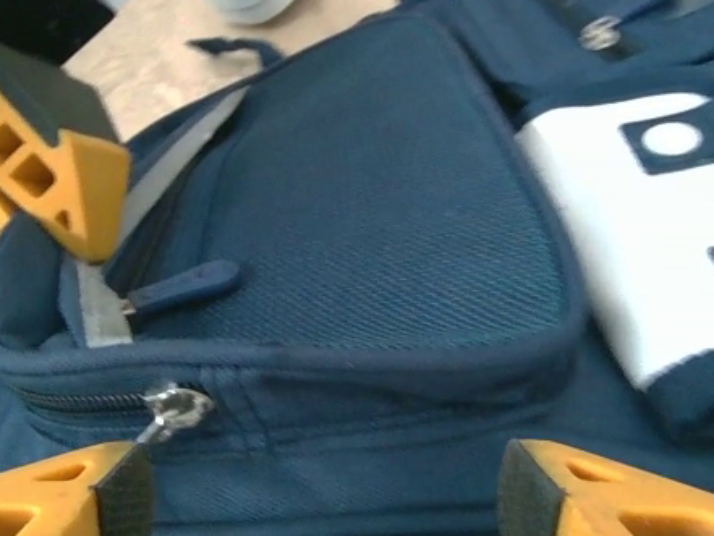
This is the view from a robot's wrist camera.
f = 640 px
Which one's nearer, pixel 7,246 or pixel 476,473? pixel 476,473
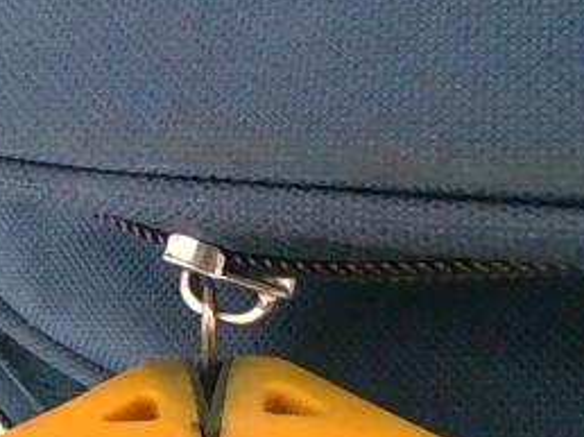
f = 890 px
Which one's nearer, pixel 474,150 or pixel 313,336? pixel 474,150
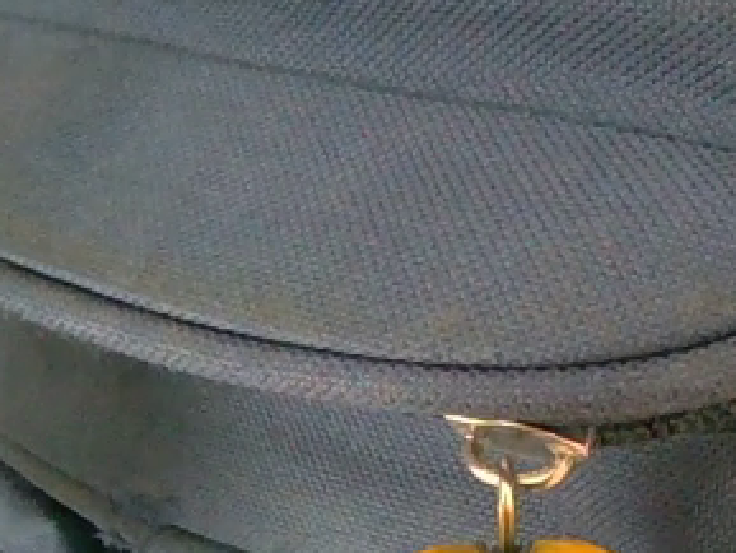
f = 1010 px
Which one's nearer, pixel 360,233 or pixel 268,447? pixel 360,233
